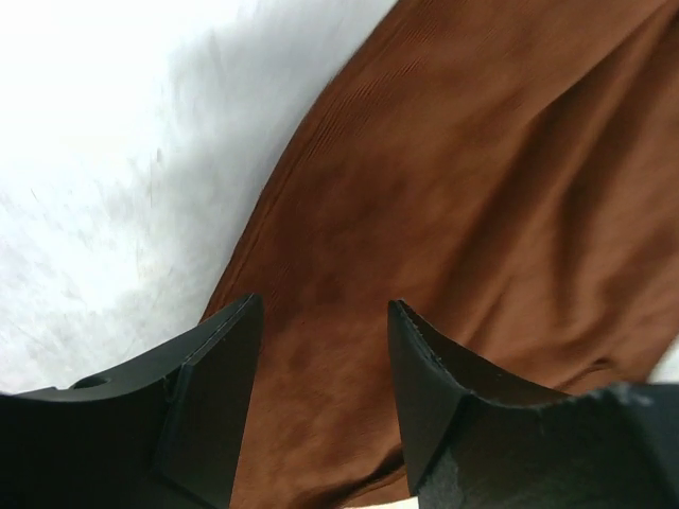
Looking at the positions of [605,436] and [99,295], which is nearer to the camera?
[605,436]

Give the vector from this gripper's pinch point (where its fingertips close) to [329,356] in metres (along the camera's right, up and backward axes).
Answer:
(0.002, -0.026, -0.033)

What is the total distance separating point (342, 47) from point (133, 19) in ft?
0.200

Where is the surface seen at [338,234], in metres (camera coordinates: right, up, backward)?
(0.001, 0.009, -0.160)

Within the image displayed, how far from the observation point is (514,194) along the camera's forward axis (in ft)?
0.560

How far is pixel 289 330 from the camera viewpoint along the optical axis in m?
0.172

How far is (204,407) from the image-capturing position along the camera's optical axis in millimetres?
90

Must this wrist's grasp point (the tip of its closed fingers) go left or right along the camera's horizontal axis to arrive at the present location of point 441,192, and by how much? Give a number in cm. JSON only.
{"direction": "right", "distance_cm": 4.6}

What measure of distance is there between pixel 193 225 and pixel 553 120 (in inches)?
5.57

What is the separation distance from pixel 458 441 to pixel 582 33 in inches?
5.90

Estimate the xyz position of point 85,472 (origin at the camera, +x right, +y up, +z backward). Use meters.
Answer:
(-0.033, -0.028, -0.054)

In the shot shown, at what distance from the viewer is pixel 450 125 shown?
0.151 m

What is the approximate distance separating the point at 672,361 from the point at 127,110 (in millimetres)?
304

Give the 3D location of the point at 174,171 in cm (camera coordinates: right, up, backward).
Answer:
(-5.3, 2.9, -13.6)

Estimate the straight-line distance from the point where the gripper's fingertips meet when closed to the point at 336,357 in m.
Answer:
0.043

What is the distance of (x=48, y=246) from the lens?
136mm

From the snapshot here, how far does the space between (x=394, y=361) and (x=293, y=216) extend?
6.1cm

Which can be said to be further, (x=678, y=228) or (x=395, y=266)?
(x=678, y=228)

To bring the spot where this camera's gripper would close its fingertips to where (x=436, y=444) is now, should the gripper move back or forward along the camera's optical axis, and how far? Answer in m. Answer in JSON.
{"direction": "back", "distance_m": 0.074}

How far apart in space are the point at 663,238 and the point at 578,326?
0.189 ft

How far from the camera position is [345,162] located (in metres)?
0.148

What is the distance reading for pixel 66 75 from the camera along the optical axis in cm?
11.8

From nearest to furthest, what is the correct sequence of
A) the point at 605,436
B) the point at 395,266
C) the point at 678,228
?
the point at 605,436
the point at 395,266
the point at 678,228

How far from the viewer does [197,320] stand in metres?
0.160

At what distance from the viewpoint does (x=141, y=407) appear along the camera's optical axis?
6.2 centimetres

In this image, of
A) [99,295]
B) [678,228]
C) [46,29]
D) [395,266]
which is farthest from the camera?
[678,228]

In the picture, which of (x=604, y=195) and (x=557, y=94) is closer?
(x=557, y=94)
